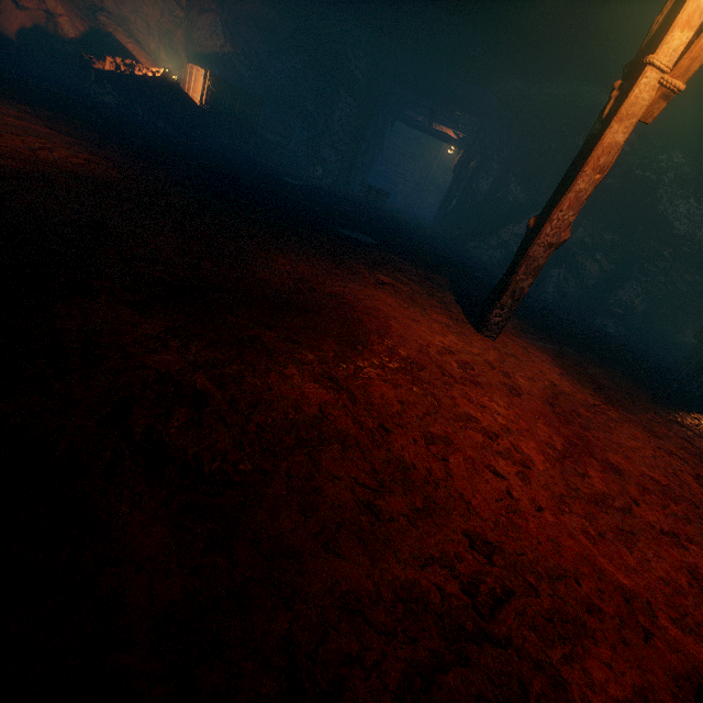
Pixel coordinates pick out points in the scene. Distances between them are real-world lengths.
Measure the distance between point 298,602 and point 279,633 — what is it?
96 mm

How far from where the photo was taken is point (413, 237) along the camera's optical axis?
10.4 meters

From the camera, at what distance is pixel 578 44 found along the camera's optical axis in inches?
260

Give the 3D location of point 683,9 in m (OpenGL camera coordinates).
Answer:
(2.84, 2.92, -3.00)

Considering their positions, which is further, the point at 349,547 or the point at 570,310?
the point at 570,310

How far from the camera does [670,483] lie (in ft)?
8.85

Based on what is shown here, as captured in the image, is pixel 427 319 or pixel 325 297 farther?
pixel 427 319

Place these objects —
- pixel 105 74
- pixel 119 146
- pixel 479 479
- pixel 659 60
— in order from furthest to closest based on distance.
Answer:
pixel 105 74 → pixel 119 146 → pixel 659 60 → pixel 479 479

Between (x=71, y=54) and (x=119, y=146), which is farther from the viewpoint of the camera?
(x=71, y=54)

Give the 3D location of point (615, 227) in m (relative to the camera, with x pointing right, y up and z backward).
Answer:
(7.85, 3.67, -10.45)

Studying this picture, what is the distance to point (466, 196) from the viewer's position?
14.4 metres

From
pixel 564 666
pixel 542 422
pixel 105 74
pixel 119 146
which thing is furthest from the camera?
pixel 105 74

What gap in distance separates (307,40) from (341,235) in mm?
11417

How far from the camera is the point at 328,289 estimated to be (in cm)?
334

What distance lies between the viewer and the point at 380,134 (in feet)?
54.6

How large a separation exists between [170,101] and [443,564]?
12.9 meters

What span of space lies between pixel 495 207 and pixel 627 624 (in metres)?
13.9

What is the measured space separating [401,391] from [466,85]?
14.8 meters

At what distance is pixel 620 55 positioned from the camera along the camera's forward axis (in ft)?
20.7

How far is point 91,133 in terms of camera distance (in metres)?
5.81

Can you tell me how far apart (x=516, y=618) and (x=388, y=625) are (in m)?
0.53

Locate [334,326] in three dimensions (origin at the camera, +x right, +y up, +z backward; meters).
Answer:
(-0.13, 0.19, -2.70)

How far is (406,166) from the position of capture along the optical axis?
73.0 feet
